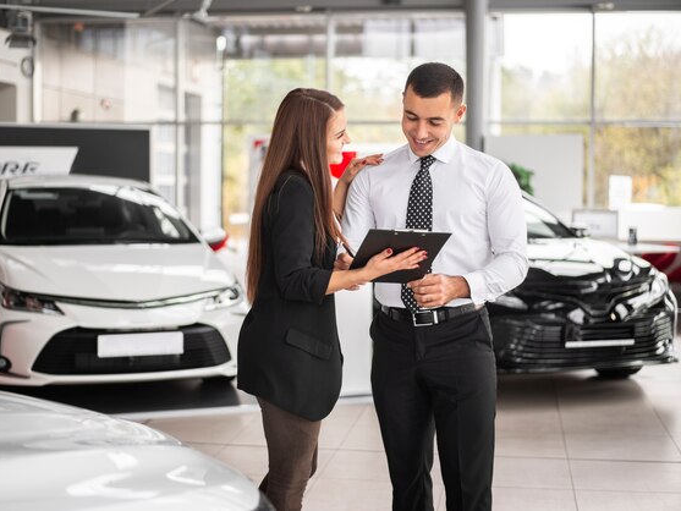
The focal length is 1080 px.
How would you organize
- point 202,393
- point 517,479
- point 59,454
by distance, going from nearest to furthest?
1. point 59,454
2. point 517,479
3. point 202,393

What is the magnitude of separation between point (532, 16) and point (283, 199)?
1340cm

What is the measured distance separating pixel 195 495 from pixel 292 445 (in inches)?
39.3

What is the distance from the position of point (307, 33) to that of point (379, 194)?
13.3m

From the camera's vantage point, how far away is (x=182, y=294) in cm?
597

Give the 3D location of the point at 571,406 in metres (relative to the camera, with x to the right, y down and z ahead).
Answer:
(1.37, 0.89, 6.36)

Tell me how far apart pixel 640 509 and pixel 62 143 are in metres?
7.42

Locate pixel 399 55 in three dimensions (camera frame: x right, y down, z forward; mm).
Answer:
(864, -2942, 15852)

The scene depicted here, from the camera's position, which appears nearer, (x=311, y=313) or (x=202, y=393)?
(x=311, y=313)

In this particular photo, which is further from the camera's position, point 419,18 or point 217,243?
point 419,18

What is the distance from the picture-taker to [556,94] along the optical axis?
50.8ft

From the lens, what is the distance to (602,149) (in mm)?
15408

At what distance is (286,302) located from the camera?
272 centimetres

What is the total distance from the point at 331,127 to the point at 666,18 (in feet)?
44.5

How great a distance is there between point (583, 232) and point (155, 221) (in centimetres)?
281

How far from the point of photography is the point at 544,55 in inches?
608

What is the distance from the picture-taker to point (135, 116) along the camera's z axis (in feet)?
53.8

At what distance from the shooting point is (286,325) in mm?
2723

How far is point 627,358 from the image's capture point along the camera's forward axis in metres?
6.30

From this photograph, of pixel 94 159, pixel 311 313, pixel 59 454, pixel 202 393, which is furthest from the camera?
pixel 94 159

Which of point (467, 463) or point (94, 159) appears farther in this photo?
point (94, 159)

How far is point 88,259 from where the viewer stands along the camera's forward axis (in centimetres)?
613

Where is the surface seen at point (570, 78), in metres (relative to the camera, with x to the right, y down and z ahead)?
(3.29, -2.53, 15.44)
